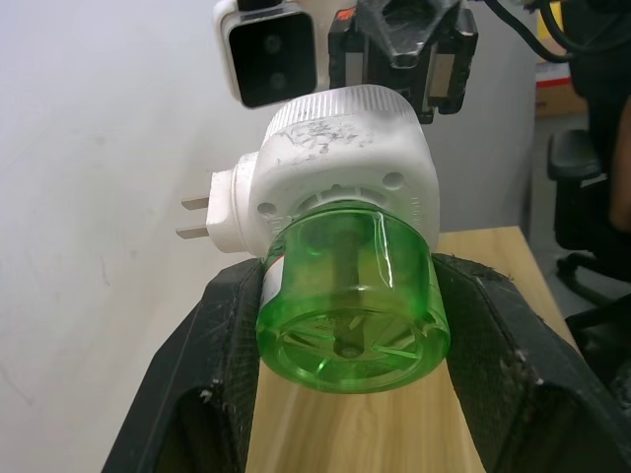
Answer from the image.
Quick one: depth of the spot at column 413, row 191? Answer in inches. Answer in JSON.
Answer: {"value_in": 3.9}
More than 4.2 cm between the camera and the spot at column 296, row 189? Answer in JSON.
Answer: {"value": true}
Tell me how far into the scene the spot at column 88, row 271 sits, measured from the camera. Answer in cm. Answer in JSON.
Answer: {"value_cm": 29.7}
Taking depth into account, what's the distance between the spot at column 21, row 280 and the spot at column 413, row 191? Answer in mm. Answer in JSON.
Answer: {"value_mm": 269}
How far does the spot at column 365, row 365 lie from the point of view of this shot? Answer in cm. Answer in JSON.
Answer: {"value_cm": 8.6}
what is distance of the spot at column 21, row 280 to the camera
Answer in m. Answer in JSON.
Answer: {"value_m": 0.251}
